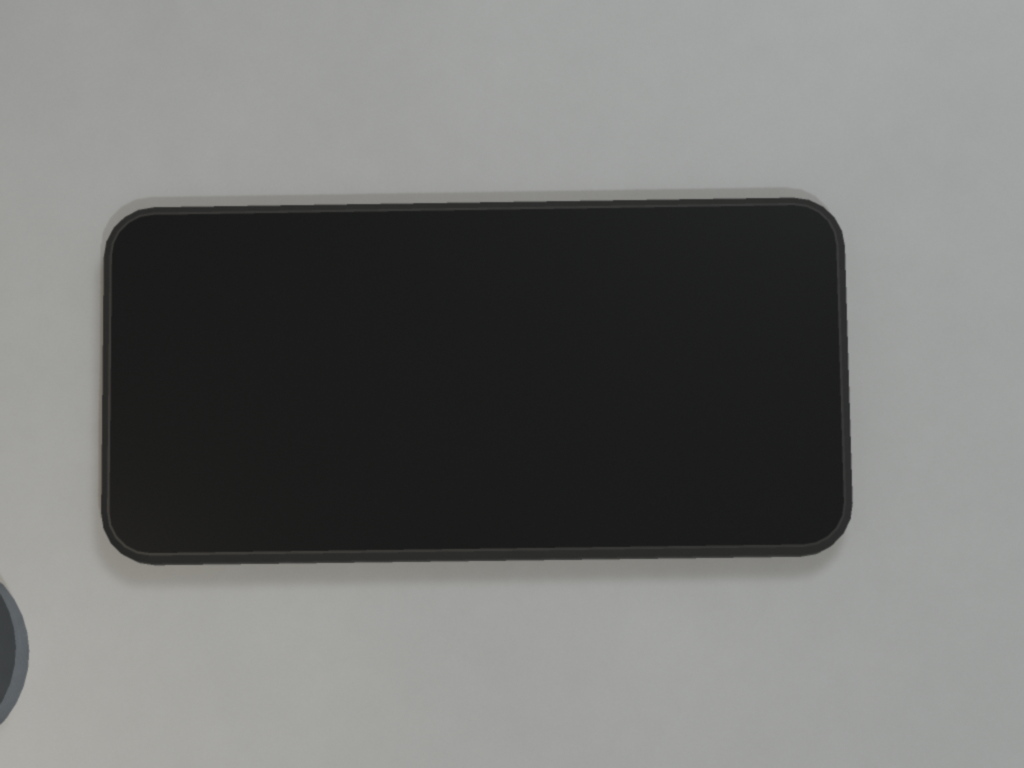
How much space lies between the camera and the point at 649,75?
0.59 metres

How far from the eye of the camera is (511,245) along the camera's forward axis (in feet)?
1.91

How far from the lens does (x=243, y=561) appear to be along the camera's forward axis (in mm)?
573

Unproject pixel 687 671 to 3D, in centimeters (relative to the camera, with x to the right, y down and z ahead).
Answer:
(3.6, 6.0, 57.5)

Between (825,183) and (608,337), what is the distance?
0.192 ft

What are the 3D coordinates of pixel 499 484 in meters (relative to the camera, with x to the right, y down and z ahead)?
(-0.003, 0.021, 0.573)

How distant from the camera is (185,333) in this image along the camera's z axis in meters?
0.58

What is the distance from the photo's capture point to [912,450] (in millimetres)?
581

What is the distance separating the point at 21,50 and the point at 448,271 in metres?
0.11

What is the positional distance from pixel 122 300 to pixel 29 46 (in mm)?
62

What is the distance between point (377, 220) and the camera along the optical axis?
582 millimetres

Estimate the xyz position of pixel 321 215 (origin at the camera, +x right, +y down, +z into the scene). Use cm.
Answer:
(-4.0, -3.5, 58.2)

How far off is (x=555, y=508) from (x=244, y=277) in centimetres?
8.1

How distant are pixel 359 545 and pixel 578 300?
0.07m

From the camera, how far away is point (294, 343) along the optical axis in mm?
578

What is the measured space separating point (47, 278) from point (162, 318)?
2.9 cm

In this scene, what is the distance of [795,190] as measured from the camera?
590 mm

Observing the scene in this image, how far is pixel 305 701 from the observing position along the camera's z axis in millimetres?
576
